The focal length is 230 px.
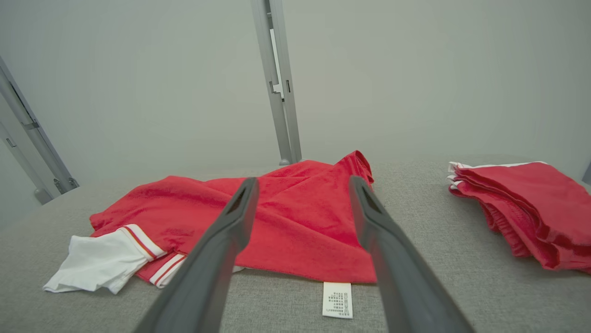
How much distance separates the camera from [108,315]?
0.220m

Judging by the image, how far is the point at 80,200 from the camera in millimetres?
463

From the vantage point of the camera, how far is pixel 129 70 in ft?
2.433

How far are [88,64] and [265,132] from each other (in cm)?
64.9

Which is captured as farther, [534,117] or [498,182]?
[534,117]

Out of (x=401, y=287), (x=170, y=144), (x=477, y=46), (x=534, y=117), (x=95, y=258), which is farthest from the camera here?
(x=170, y=144)

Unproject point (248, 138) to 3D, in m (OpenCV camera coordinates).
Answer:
(-0.158, -0.089, 0.790)

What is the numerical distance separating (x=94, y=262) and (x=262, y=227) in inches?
8.60

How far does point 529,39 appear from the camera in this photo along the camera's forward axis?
1.785 feet

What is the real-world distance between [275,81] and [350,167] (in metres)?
0.465

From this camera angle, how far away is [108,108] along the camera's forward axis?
818 mm

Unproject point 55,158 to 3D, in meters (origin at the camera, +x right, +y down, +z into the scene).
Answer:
(-1.031, -0.019, 0.939)

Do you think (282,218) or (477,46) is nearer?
(282,218)

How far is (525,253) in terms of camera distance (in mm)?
203

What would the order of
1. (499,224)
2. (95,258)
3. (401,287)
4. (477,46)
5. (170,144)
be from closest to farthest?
(401,287) < (499,224) < (95,258) < (477,46) < (170,144)

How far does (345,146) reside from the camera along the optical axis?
74.3 cm

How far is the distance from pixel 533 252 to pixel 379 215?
0.220 metres

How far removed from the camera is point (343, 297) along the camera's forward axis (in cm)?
20.6

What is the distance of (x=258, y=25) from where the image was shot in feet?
2.060

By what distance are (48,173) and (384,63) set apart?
4.690ft

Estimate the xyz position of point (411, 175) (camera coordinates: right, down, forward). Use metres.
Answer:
(0.194, 0.021, 0.377)

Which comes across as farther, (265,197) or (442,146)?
(442,146)

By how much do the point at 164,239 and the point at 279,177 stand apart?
169 mm
